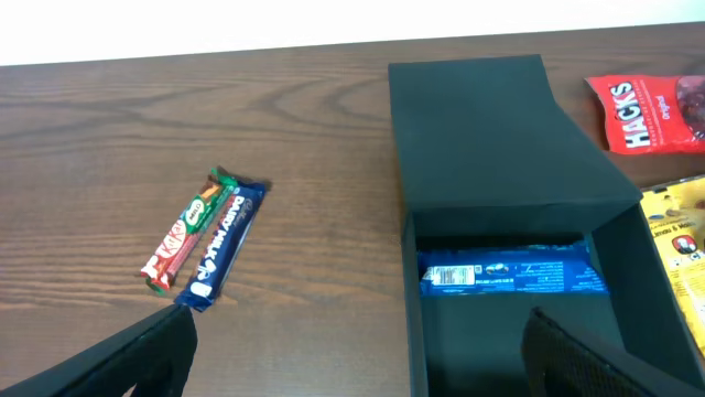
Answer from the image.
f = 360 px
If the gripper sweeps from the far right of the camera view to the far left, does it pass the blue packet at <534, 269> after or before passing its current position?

before

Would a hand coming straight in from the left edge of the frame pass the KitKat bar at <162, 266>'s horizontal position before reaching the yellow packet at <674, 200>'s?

yes

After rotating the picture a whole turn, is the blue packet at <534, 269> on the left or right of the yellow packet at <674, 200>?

left

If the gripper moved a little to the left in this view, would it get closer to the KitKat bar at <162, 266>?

yes

